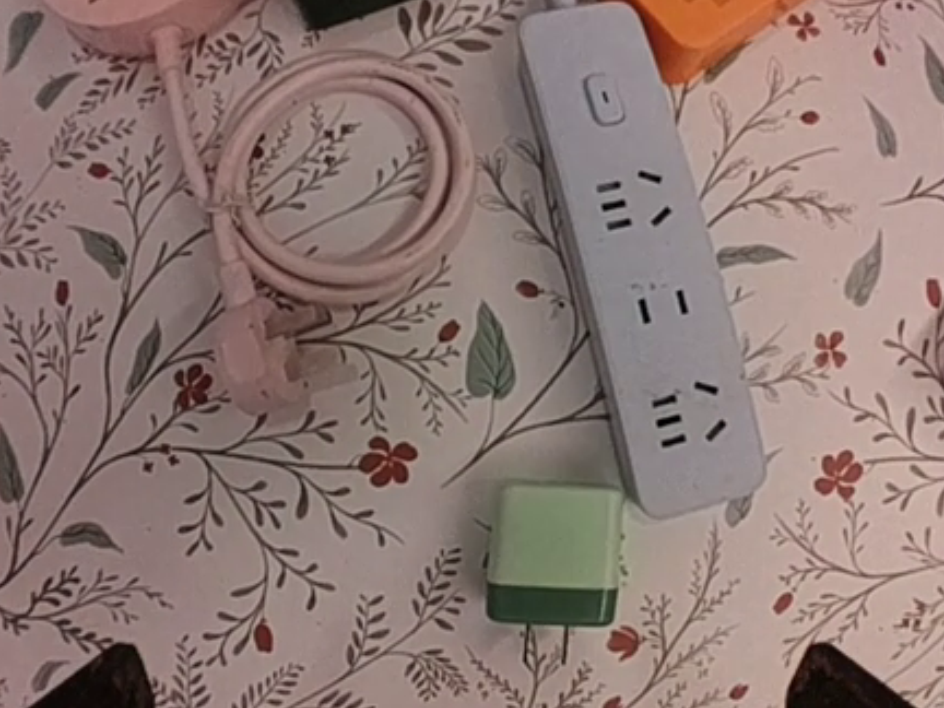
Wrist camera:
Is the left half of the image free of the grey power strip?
yes
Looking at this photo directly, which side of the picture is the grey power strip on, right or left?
right
